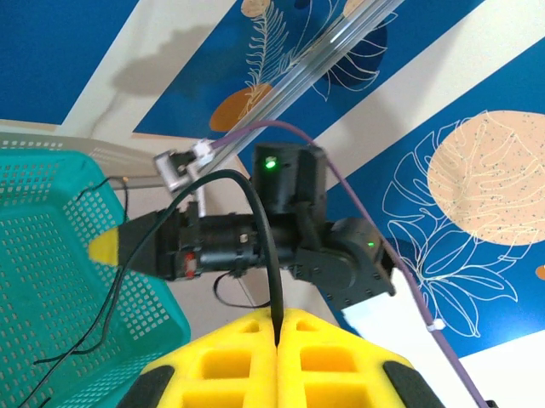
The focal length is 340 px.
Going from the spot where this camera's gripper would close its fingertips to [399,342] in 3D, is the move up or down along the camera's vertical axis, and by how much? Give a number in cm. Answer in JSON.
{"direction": "down", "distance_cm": 9.0}

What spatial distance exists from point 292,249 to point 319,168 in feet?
0.26

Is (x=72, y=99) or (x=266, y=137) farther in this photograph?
(x=266, y=137)

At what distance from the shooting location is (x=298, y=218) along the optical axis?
0.985 feet

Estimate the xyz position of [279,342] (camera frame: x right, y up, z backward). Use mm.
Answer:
(1, -31, -73)

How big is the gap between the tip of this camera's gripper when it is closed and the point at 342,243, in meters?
0.20

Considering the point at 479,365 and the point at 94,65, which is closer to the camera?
the point at 94,65

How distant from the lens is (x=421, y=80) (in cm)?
62.4

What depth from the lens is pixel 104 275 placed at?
53.0 centimetres

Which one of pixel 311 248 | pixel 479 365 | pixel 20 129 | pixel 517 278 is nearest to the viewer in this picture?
pixel 311 248

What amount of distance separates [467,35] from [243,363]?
697 millimetres

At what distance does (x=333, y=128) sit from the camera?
72.1 centimetres

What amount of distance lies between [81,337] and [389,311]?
430mm

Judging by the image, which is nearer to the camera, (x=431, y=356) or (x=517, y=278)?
(x=431, y=356)

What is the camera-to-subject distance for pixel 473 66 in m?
0.58

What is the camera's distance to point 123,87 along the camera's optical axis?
50.2 centimetres

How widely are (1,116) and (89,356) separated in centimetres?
34.7

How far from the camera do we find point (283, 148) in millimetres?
300

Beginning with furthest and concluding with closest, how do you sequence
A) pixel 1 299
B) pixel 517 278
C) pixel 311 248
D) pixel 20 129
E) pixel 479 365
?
pixel 479 365, pixel 517 278, pixel 20 129, pixel 1 299, pixel 311 248

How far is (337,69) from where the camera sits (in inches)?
27.53

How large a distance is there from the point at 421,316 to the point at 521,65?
496 millimetres

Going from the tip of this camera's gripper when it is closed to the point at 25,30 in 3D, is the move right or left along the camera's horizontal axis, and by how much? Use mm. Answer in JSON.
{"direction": "left", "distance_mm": 267}

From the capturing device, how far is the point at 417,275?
662 millimetres

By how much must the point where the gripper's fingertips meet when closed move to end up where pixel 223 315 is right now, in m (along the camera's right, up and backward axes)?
(-0.104, -0.198, -0.600)

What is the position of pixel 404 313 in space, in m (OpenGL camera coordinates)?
(0.115, -0.096, -0.291)

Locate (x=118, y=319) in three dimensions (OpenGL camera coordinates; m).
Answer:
(-0.242, -0.182, -0.521)

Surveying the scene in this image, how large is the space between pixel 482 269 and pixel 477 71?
0.35 meters
